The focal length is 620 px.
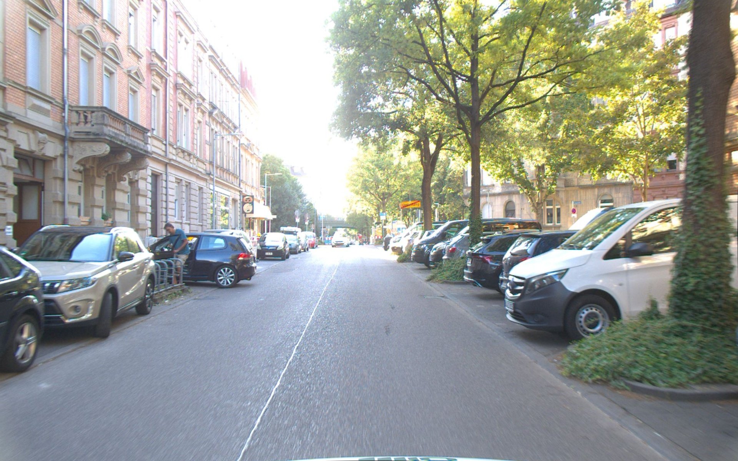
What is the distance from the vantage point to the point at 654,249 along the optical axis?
799 cm

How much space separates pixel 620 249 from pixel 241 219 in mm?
43891

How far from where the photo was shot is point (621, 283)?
768 cm

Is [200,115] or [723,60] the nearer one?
[723,60]

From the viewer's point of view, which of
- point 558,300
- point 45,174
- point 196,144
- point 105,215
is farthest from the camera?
point 196,144

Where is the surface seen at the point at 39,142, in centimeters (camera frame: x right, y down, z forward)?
(-952, -228, 1757)

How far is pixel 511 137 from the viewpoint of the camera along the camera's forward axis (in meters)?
30.7

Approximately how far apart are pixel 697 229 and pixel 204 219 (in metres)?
34.0

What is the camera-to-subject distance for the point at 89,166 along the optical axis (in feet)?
68.8

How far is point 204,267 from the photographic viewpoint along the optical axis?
17.2m

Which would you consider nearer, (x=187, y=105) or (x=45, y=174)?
(x=45, y=174)

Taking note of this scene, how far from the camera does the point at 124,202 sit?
80.7 ft

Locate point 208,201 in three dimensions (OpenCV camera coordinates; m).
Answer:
(-10.37, -1.52, 38.68)

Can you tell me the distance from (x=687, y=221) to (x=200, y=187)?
33.4 m

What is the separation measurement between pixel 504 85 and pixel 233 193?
101 feet

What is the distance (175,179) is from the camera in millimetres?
31163

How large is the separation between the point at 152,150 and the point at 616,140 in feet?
66.4

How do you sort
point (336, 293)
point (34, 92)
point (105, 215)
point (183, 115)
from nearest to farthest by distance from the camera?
1. point (336, 293)
2. point (34, 92)
3. point (105, 215)
4. point (183, 115)

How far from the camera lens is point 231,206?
159ft

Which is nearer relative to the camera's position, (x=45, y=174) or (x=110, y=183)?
(x=45, y=174)

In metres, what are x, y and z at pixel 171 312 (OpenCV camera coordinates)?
(-4.07, 1.63, 12.38)

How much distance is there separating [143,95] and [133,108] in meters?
0.99

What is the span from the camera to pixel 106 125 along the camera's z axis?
65.2 feet
